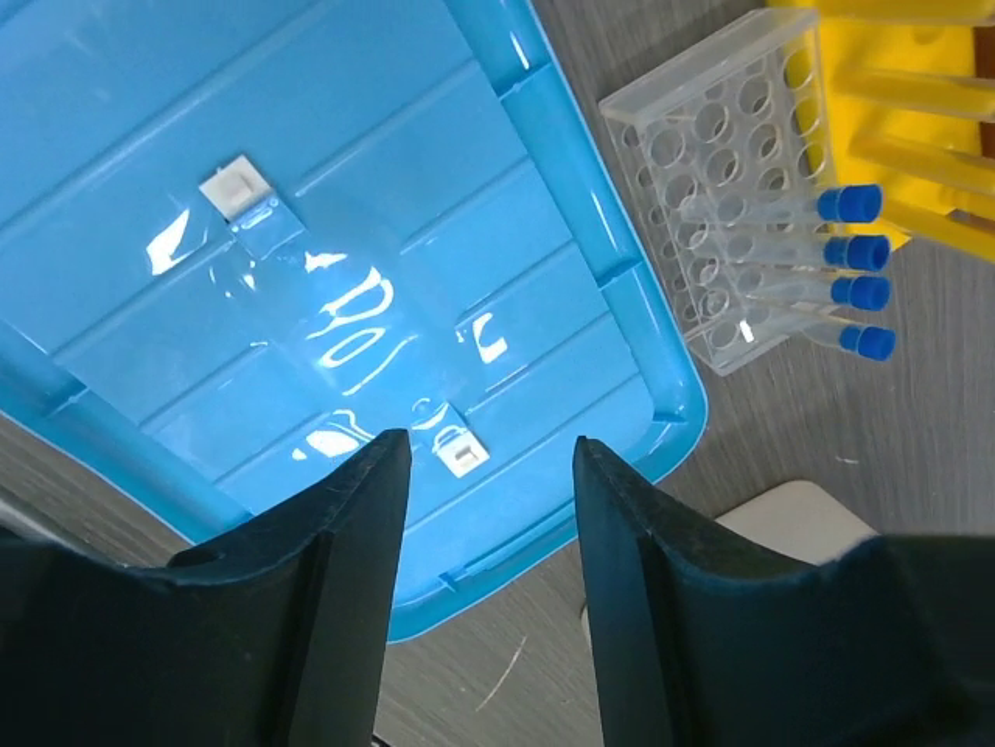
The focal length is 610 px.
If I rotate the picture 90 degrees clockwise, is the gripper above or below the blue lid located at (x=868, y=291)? above
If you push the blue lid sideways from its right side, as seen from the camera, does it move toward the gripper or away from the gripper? toward the gripper
